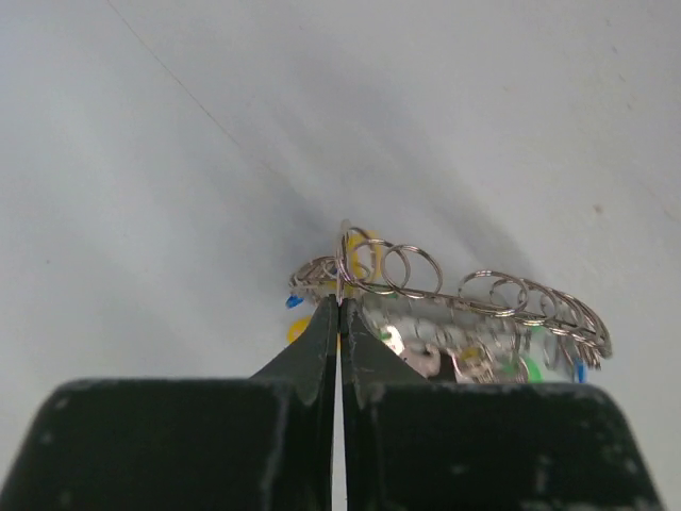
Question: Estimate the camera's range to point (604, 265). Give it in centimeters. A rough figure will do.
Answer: 25 cm

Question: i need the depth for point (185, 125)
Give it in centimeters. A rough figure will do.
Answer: 28 cm

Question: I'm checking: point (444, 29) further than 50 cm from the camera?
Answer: No

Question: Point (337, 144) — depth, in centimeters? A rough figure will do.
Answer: 26 cm

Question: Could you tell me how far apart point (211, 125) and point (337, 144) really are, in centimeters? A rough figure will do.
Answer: 9 cm

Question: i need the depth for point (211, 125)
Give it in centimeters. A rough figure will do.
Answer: 28 cm

